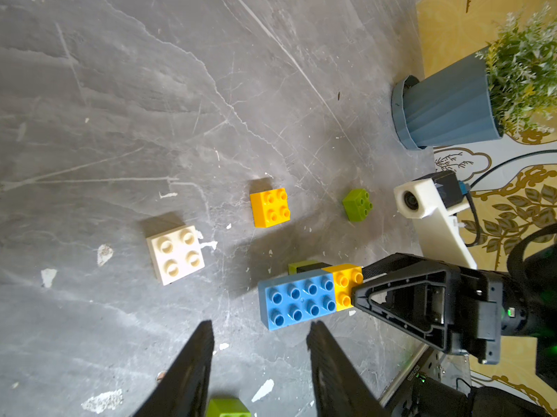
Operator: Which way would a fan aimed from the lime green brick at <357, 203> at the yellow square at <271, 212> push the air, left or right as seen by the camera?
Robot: left
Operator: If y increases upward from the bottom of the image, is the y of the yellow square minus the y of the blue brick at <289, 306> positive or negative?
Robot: positive
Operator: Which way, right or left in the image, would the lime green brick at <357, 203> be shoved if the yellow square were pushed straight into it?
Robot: right
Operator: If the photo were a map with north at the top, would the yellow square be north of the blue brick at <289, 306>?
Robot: yes
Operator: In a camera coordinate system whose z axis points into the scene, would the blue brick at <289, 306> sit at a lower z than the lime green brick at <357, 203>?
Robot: yes
